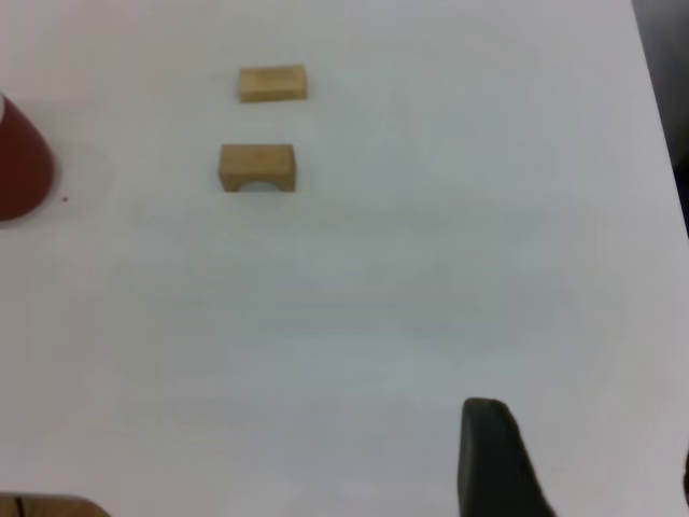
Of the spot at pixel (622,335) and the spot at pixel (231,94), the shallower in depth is the spot at pixel (622,335).
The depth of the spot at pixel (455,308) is 51.5 centimetres.
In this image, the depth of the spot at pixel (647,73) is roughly 62.0 centimetres.
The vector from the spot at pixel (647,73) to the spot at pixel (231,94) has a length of 39.2 centimetres.
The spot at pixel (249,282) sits 53.3 centimetres from the camera.
